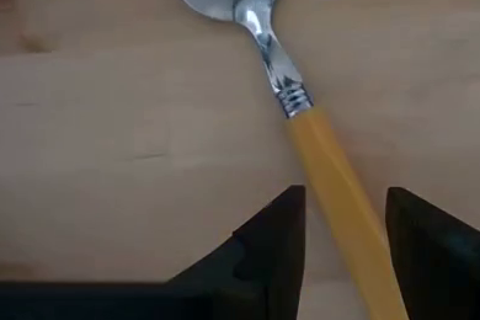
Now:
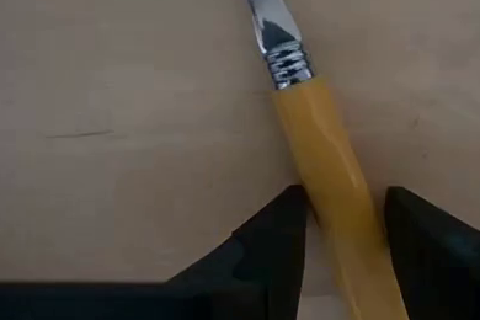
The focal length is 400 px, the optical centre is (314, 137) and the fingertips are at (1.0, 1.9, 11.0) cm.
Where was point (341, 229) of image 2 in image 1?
[344, 229]
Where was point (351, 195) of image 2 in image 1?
[352, 199]
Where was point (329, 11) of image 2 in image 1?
[326, 66]
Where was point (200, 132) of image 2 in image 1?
[234, 154]
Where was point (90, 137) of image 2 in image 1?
[154, 158]
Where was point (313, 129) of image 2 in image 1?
[317, 150]
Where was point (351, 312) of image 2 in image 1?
[361, 299]
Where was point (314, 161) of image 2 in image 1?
[319, 173]
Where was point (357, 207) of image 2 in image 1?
[358, 210]
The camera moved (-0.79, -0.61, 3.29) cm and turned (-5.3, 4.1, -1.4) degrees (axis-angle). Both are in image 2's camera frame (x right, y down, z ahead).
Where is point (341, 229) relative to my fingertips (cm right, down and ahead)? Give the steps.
Match in image 1: (344, 229)
Lens distortion: small
Corrected for the turn = (344, 229) rotated by (5.3, -4.1, 1.4) degrees = (313, 191)
Parallax in y = 191 - 229 = -38 px
Pixels from centre = 191 - 137 = 54 px
Depth = (focal length × move down - pixels from centre × move ahead) / parallax = (400 × (-0.61) - 54 × 3.29) / (-38) = (-244 - 177.66) / (-38) = -421.66 / (-38) = 11.1 cm
Right of the camera = (x - centre x) × depth / focal length = (341 - 314) × 11.1 / 400 = 0.7 cm
Down from the camera = (y - centre y) × depth / focal length = (229 - 137) × 11.1 / 400 = 2.6 cm
From the fingertips = (right, down, depth) - fingertips = (0.7, 2.6, 11.1) - (1.0, 1.9, 11.0) = (-0.3, 0.7, 0.1) cm
If I closed now, would that point be between the fingertips? yes
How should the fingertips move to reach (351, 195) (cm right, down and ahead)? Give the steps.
Match in image 1: (352, 199)
Lens distortion: small
Corrected for the turn = (352, 199) rotated by (5.3, -4.1, 1.4) degrees = (322, 162)
Parallax in y = 162 - 195 = -33 px
Pixels from centre = 162 - 137 = 25 px
Depth = (focal length × move down - pixels from centre × move ahead) / parallax = (400 × (-0.61) - 25 × 3.29) / (-33) = (-244 - 82.25) / (-33) = -326.25 / (-33) = 9.9 cm
Right of the camera = (x - centre x) × depth / focal length = (351 - 314) × 9.9 / 400 = 0.9 cm
Down from the camera = (y - centre y) × depth / focal length = (195 - 137) × 9.9 / 400 = 1.4 cm
From the fingertips = (right, down, depth) - fingertips = (0.9, 1.4, 9.9) - (1.0, 1.9, 11.0) = (-0.1, -0.5, -1.1) cm
If I closed now, would that point be between the fingertips? yes
